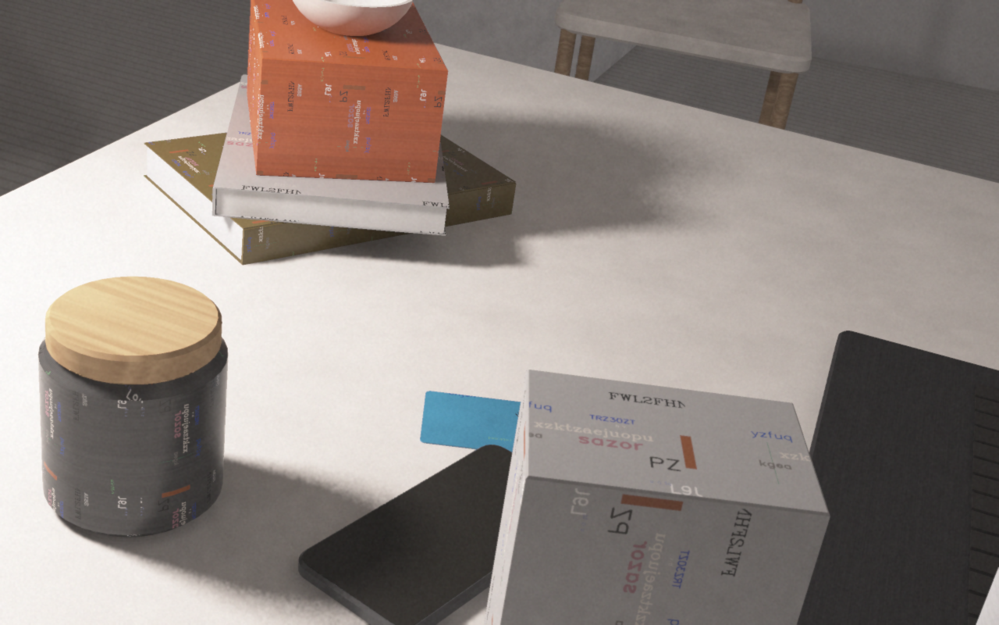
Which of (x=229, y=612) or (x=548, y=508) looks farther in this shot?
(x=229, y=612)

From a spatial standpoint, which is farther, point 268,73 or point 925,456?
point 268,73

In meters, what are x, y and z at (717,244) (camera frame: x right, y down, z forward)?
(0.168, -0.052, 1.017)

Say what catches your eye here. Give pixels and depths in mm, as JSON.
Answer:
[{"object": "jar", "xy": [133, 405], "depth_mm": 583}, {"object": "bowl", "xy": [353, 15], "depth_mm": 893}]

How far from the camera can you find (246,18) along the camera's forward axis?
351.3cm

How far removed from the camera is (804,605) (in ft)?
2.059

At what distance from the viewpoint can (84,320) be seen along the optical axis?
59.7 cm

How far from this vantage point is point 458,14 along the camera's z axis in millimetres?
3272

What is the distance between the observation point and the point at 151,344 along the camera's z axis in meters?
0.587

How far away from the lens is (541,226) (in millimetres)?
1003

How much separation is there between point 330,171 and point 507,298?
0.490 feet

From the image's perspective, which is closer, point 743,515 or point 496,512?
point 743,515

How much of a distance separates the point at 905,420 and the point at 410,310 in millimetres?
315

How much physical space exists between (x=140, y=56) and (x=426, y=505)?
2697 millimetres

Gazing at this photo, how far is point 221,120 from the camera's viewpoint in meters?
1.105

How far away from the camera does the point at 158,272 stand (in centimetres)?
85.8

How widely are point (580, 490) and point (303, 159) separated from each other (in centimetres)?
53.5

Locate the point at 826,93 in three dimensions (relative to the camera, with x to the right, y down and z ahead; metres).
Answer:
(0.897, -0.600, 3.621)
